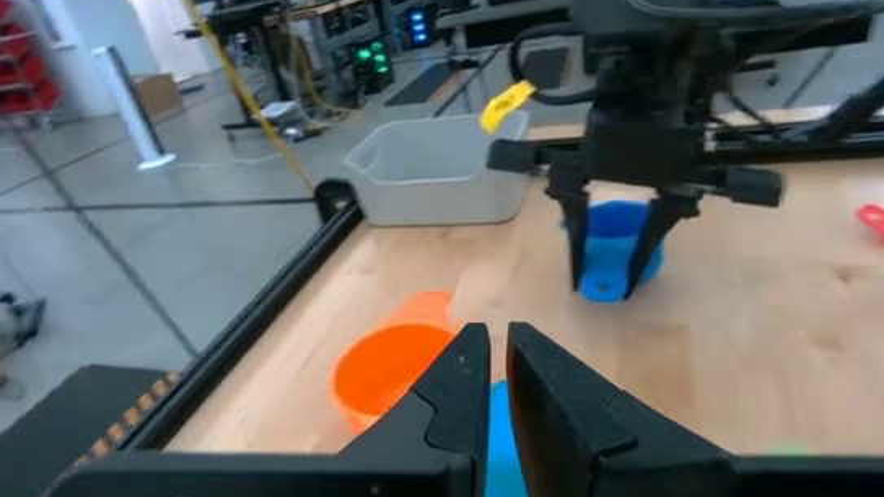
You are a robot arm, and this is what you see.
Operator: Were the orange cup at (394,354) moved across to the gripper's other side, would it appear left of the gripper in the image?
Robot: No
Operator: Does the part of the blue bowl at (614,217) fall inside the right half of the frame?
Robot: Yes
